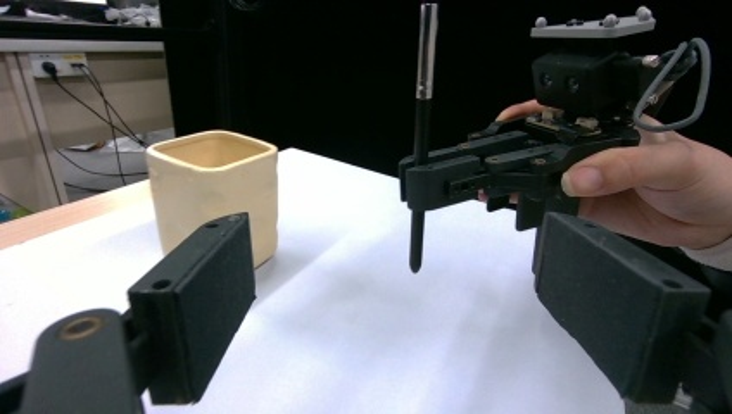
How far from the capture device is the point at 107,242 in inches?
14.20

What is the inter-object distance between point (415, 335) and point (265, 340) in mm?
115

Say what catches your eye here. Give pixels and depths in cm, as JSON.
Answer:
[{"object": "pen", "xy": [423, 156], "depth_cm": 19.5}, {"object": "cup", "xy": [214, 192], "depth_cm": 27.5}]

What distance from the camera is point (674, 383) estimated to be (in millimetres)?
67

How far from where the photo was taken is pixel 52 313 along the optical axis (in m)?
0.276

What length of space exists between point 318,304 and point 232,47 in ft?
3.986

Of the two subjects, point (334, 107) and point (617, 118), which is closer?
point (617, 118)

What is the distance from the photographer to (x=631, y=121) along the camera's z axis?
211 millimetres

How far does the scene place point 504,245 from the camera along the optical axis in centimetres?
43.5

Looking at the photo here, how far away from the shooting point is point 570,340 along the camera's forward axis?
308 mm

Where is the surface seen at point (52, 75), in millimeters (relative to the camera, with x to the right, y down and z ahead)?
(-1065, -450, 1263)

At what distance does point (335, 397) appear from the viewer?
0.787ft

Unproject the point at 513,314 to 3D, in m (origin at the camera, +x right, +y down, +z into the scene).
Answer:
(0.130, 0.095, 0.329)

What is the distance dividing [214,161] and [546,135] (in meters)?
0.283

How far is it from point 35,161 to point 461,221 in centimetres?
154.8

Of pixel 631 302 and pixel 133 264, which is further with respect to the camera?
pixel 133 264

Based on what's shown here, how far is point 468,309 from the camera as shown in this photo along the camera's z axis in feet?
1.079

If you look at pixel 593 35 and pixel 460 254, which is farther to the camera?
pixel 460 254
